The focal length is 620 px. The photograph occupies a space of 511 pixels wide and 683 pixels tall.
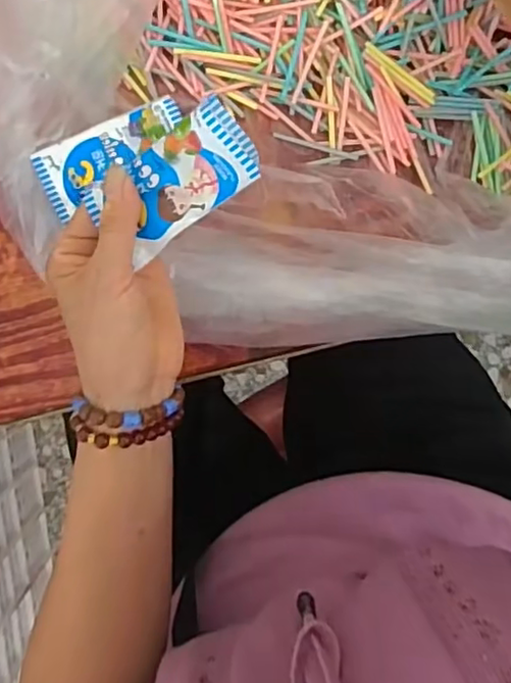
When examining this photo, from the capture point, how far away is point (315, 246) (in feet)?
1.33

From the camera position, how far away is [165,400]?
361mm

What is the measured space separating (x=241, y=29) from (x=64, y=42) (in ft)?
0.40

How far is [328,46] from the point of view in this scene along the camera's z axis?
1.302ft

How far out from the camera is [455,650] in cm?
29.3

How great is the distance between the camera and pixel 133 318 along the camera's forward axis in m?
0.33

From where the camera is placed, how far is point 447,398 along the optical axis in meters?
0.55

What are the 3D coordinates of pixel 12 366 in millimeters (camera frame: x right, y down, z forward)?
(-171, 8, 449)

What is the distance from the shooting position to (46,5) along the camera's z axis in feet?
1.08

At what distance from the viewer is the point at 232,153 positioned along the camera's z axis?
296 millimetres

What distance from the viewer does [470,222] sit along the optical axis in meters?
0.40

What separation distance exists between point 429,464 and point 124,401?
0.953 ft

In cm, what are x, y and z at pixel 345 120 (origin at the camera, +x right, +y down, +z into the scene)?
(6.3, -15.9, 40.9)

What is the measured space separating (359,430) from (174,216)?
289mm

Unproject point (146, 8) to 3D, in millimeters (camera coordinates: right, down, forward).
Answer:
(-77, -233, 382)
